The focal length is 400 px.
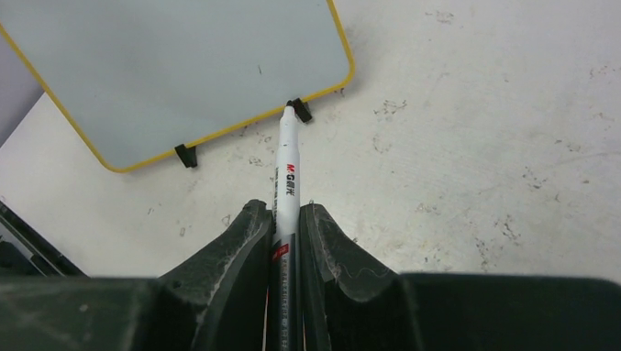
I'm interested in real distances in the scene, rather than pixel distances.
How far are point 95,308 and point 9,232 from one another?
68.4 cm

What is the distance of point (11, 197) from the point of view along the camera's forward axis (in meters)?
0.592

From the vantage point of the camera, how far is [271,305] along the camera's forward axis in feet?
0.368

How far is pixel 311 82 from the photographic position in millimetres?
466

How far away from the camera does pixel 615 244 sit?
35.0cm

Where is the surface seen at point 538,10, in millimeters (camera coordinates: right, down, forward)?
(265, -192, 462)

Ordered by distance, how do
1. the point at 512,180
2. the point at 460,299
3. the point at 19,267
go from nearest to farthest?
the point at 460,299 < the point at 512,180 < the point at 19,267

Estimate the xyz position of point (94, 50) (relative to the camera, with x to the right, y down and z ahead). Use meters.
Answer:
(-0.244, -0.141, 0.432)

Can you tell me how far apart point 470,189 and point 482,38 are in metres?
0.192

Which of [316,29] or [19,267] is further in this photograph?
[19,267]

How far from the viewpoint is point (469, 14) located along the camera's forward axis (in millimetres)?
488

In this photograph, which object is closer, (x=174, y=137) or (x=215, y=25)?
(x=215, y=25)

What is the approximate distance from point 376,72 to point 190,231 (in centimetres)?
29.9

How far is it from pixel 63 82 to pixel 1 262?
0.274m

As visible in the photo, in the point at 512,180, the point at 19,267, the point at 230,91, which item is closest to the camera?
the point at 512,180

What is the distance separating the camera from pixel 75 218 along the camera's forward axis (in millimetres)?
538

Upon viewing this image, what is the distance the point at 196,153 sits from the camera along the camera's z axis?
0.521 m

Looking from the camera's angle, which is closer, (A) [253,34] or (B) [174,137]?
(A) [253,34]

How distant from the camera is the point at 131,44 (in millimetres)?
431

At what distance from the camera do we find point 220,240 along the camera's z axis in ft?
0.329

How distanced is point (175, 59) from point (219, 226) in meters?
0.200

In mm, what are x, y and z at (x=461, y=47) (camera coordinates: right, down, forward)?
(178, -152, 472)

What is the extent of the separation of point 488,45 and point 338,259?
0.458m
